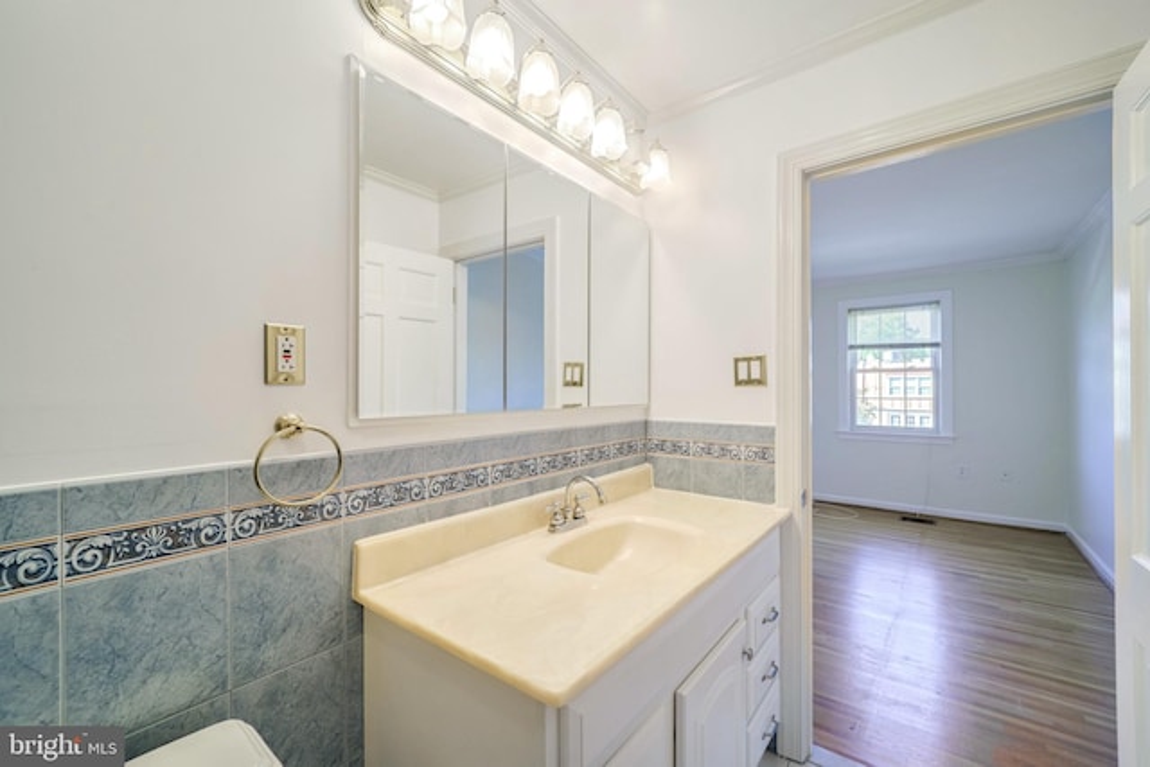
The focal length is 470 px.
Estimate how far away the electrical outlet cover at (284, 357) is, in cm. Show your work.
Opposite edges: (284, 324), (284, 385)
Physical span: about 11.5 cm
Span in the image = 385 - 324 = 61 px
Distance = focal length * physical span / span in the image = 470 * 11.5 / 61 = 88.6 cm
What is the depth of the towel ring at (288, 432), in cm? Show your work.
Opposite edges: (293, 414), (293, 507)
Physical span: about 17.8 cm
Span in the image = 507 - 414 = 93 px
Distance = focal length * physical span / span in the image = 470 * 17.8 / 93 = 90.0 cm
